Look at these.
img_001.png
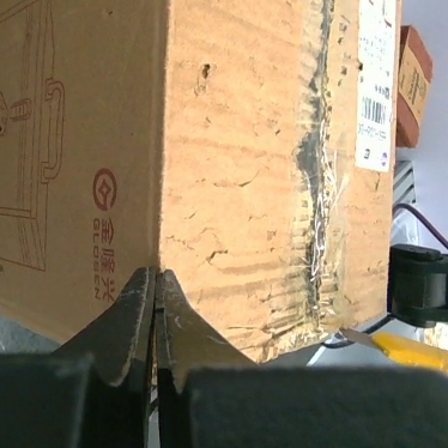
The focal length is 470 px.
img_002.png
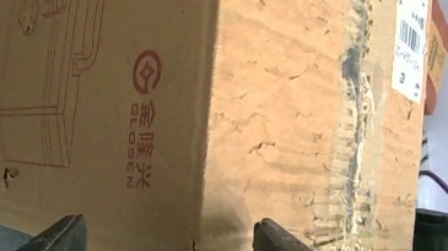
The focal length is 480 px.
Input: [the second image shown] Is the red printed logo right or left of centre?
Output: Left
